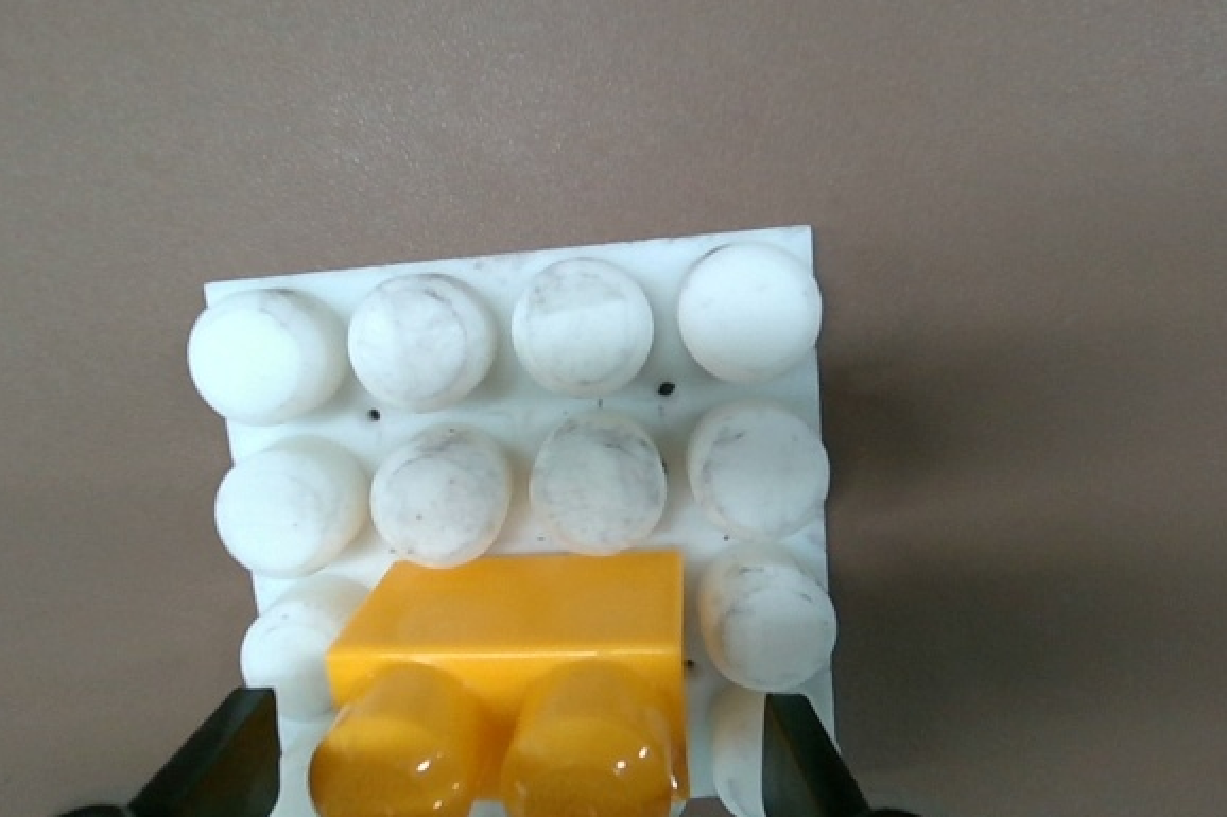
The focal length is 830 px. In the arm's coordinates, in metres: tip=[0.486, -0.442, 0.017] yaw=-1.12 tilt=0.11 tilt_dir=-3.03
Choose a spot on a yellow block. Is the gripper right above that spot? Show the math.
Yellow block: pixel (510, 678)
Where the gripper would land: (523, 710)
Offset right in the picture ≈ 0.000 m
Offset up in the picture ≈ 0.019 m
Picture right, in the arm's axes = (cos(yaw), sin(yaw)) = (cos(-1.12), sin(-1.12)) = (0.436, -0.900)
Picture up, in the arm's axes = (-sin(yaw), cos(yaw)) = (0.900, 0.436)
Move = offset right * picture right + offset up * picture up = 0.000 * (0.436, -0.900) + 0.019 * (0.900, 0.436) = (0.017, 0.008) m
Goal = tip + move = (0.486, -0.442) + (0.017, 0.008) = (0.503, -0.434) m
Length of the move = sqrt(0.017^2 + 0.008^2) = 0.019 m
Lined up (within 0.02 m)? 0.019 < 0.02, so yes
